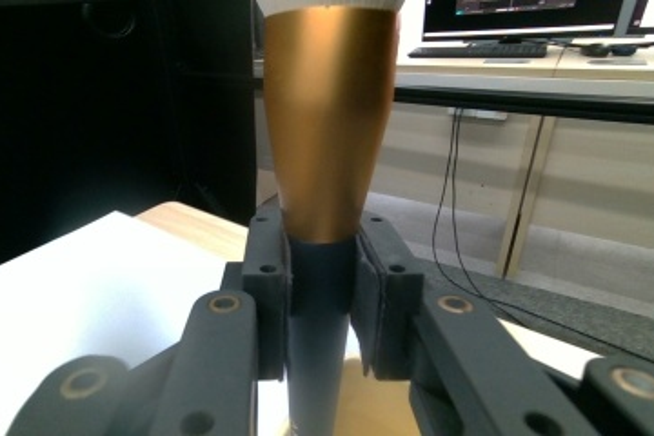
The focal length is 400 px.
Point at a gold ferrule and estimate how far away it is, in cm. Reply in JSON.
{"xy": [331, 44], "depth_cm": 6.8}
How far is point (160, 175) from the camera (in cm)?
151.1
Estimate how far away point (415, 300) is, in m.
0.073
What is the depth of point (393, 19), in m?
0.070
